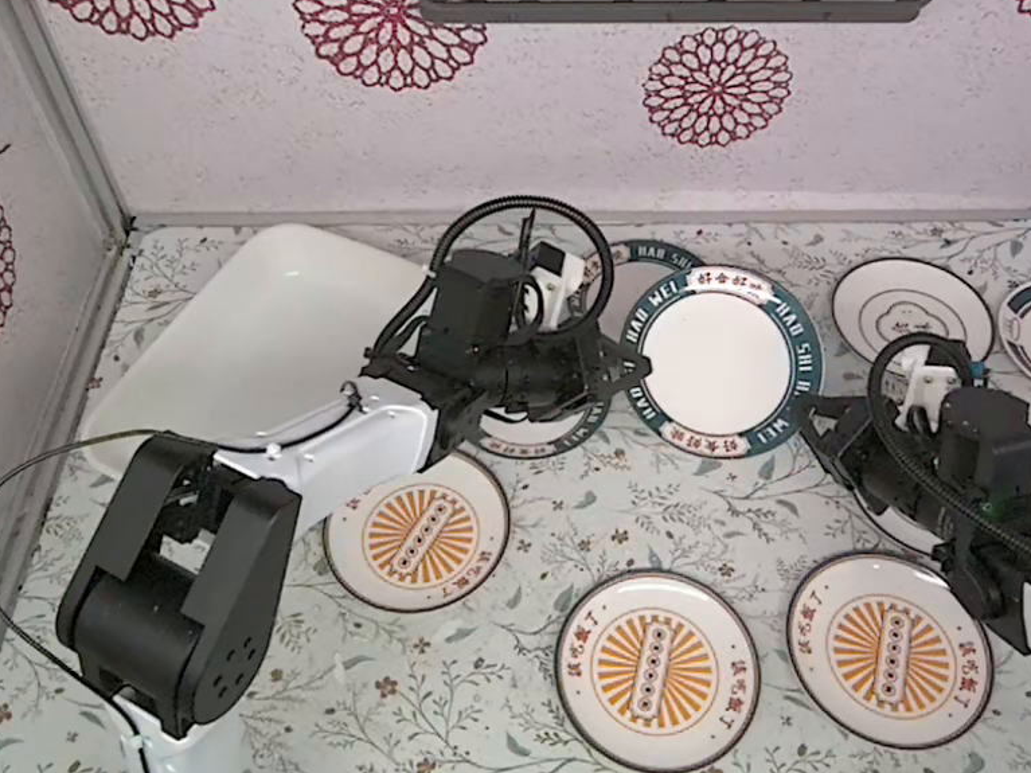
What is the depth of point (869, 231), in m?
1.244
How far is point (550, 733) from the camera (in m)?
0.852
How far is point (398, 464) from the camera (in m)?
0.669
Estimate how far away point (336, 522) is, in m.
0.969
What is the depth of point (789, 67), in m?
1.141
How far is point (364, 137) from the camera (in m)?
1.191
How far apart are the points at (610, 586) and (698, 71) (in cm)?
58.5
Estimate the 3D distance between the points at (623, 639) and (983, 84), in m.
0.752
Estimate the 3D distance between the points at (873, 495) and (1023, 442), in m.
0.156
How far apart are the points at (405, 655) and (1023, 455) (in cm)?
54.5
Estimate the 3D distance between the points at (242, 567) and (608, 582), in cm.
49.1
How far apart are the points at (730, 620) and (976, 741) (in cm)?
22.3
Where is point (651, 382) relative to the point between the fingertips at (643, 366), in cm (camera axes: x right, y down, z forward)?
0.6, 1.4, -1.1
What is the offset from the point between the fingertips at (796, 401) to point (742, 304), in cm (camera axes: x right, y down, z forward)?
-4.0, -8.5, 3.7
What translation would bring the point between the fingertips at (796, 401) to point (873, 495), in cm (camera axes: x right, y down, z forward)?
4.0, 6.7, -8.5
